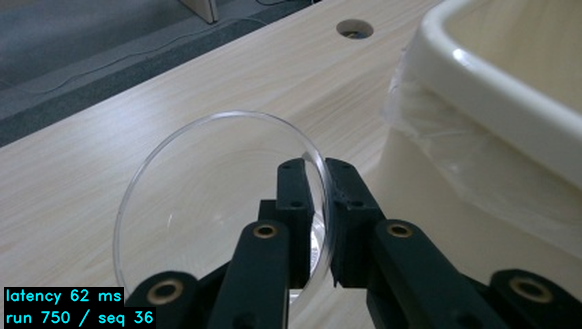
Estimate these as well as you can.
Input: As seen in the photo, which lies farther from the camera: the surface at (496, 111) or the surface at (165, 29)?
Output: The surface at (165, 29)
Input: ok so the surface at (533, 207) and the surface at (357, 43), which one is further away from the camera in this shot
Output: The surface at (357, 43)
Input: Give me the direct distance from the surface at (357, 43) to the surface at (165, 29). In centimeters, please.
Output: Around 154 cm
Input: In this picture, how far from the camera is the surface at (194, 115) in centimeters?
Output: Around 31 cm
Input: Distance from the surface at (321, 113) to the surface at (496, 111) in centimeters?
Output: Around 21 cm
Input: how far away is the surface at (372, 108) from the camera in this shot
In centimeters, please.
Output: Around 31 cm
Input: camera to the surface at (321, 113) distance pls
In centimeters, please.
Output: Around 31 cm
